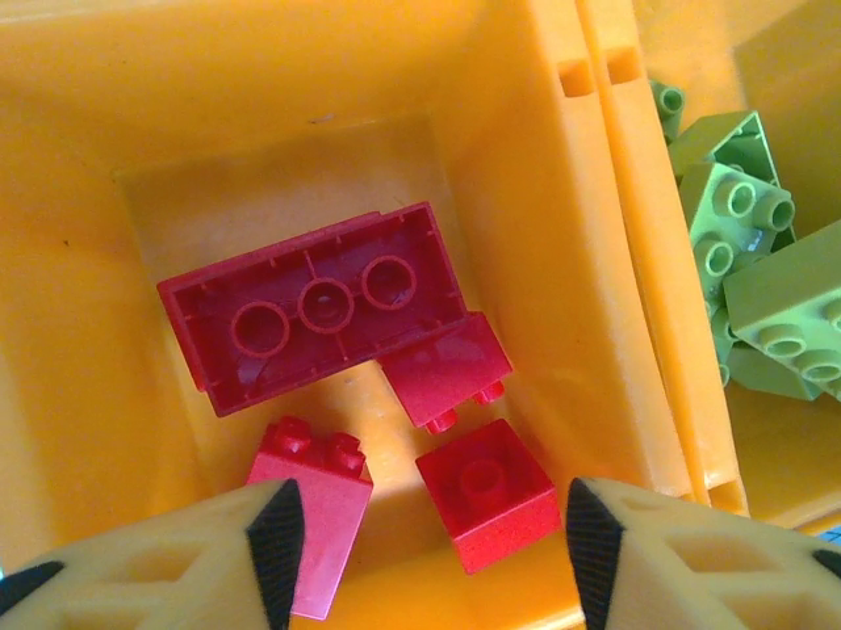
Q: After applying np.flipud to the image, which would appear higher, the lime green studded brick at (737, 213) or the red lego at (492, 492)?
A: the red lego
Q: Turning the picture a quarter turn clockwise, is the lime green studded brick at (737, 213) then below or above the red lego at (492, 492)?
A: below
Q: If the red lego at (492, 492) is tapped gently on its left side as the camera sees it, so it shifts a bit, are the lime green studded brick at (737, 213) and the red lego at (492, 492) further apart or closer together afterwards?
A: closer together
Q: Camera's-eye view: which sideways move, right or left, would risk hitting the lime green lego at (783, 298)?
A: right
